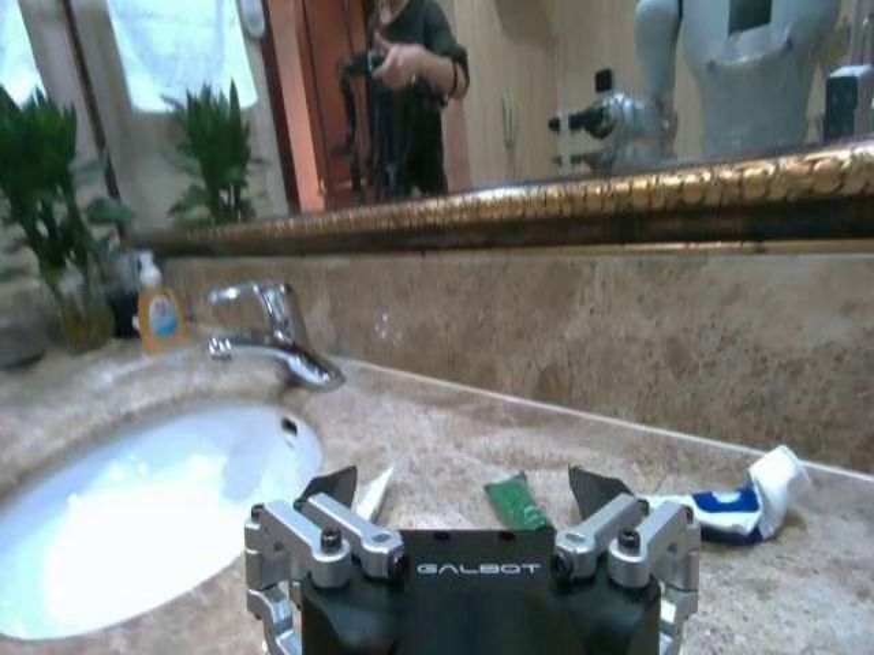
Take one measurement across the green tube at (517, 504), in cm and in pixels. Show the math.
Real span ≈ 2.8 cm
Edges: (498, 514), (531, 497)
Span in the image = √((531 - 498)² + (514 - 497)²) = 37 px
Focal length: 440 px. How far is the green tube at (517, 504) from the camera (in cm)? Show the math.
Distance from the camera = focal length × real span / span in the image = 440 × 2.8 / 37 = 33.3 cm
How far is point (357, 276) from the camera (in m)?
0.664
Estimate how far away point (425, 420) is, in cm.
50.8
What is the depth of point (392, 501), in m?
0.394
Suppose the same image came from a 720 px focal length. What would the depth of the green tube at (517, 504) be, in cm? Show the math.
Distance from the camera = focal length × real span / span in the image = 720 × 2.8 / 37 = 54.5 cm
